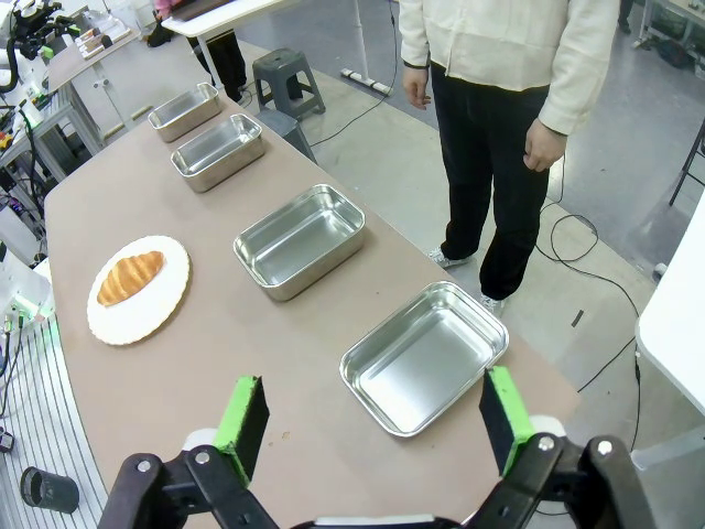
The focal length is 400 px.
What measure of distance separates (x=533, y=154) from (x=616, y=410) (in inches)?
40.66

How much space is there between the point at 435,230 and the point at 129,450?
1552mm

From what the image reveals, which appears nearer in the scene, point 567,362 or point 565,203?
point 567,362

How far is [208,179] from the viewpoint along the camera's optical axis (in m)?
0.727

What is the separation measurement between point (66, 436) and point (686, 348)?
1.159m

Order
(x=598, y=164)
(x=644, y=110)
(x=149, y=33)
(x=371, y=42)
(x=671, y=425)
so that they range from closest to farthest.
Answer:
(x=671, y=425)
(x=598, y=164)
(x=644, y=110)
(x=371, y=42)
(x=149, y=33)

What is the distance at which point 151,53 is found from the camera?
3.690 meters

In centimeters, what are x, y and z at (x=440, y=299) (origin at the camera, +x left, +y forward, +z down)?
(-11.2, 50.3, 3.4)

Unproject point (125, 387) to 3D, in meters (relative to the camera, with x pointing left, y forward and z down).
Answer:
(0.356, 0.533, 0.179)

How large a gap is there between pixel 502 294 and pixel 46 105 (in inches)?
108.11

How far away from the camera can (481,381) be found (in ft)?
1.540

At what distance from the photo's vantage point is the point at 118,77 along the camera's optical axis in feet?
11.375

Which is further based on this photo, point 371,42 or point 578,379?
point 371,42

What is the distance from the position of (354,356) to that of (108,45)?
2168mm

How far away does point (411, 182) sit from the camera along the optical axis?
6.480 feet

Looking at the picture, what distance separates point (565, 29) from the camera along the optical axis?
54.6cm

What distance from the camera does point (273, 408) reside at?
48.9cm

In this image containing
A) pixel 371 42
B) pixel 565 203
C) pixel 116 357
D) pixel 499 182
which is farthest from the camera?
pixel 371 42

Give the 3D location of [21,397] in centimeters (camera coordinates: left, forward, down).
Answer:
(82.8, 70.6, 31.0)

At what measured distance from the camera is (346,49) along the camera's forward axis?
9.632 feet

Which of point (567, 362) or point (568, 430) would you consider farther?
point (567, 362)

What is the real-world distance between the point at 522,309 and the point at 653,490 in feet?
2.961

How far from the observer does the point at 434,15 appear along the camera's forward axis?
71.6 cm
